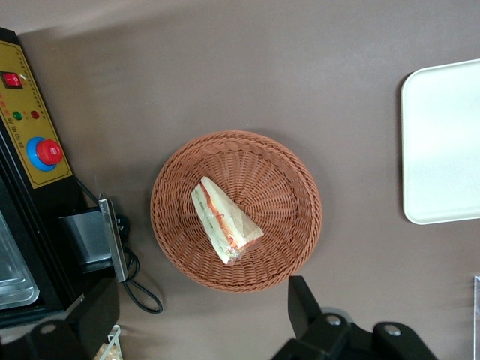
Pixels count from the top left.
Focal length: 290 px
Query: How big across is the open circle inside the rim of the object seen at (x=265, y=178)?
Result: About 10.7 inches.
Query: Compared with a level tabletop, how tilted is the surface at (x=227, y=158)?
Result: About 4 deg.
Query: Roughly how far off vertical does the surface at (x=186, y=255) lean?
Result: About 29 deg.
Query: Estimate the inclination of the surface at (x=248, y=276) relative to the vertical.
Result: About 42 deg.
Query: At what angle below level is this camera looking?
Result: About 75 deg.
